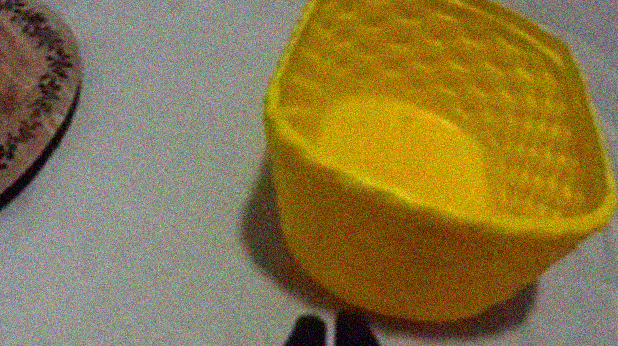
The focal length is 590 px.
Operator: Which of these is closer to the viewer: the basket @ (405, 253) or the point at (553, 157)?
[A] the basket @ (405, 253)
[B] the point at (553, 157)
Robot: [A]
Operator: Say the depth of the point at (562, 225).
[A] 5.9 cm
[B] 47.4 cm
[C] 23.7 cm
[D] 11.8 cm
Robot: [C]
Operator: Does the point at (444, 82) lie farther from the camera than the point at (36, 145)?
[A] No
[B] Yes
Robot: [B]
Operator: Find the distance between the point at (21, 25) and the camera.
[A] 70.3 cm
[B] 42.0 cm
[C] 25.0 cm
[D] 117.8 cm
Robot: [B]
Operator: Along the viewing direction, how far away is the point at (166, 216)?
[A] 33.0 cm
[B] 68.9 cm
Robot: [A]
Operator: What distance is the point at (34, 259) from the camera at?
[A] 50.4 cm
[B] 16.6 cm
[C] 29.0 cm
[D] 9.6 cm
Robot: [C]
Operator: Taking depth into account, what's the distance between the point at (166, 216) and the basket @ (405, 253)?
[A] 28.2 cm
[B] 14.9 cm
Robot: [B]
